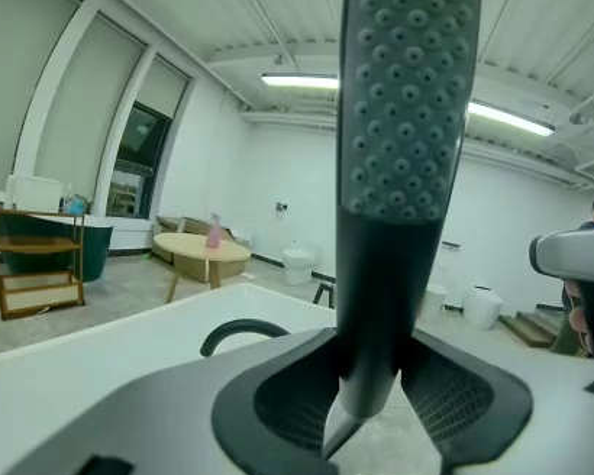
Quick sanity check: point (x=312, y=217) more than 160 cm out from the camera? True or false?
True
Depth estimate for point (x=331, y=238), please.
350.4 cm
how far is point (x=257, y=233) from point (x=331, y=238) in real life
134.8 cm
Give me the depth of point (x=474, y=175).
252.7 cm
